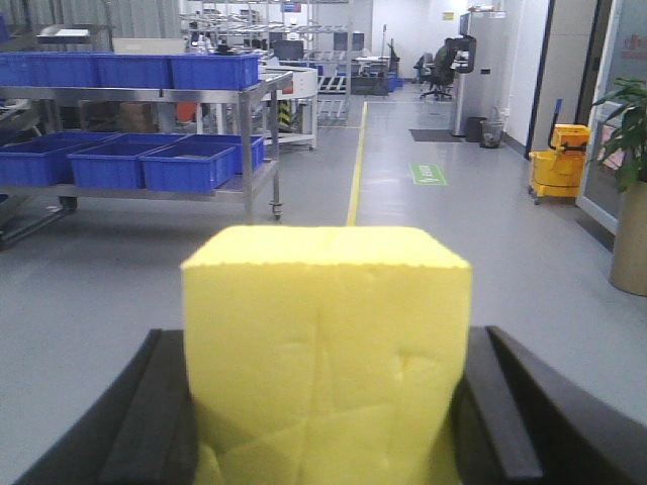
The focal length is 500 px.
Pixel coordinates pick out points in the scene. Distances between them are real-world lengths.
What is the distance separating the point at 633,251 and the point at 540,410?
8.363 ft

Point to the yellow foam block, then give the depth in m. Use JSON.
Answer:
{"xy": [326, 345], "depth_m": 0.085}

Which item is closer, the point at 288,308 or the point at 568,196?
the point at 288,308

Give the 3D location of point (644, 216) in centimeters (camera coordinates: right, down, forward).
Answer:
(139.2, -3.5, 218.1)

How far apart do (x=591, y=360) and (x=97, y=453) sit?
205.2 cm

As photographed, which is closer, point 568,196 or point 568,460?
point 568,460

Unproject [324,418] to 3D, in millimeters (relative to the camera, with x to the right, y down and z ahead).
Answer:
(0, 34, 87)

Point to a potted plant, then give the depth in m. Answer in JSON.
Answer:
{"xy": [627, 132], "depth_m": 2.202}

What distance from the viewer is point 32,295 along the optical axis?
222.6cm

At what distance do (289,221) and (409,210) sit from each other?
81.3 centimetres

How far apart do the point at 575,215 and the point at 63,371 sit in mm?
2990

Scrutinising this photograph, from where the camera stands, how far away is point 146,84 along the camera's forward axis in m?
2.372

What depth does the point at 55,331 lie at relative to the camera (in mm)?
1949

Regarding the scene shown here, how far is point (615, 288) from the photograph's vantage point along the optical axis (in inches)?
91.55

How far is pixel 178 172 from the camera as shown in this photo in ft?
7.815

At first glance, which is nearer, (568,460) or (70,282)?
(568,460)

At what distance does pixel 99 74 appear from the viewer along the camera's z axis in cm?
239.3

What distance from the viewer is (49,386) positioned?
1.644 meters

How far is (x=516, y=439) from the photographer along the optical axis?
0.256 feet
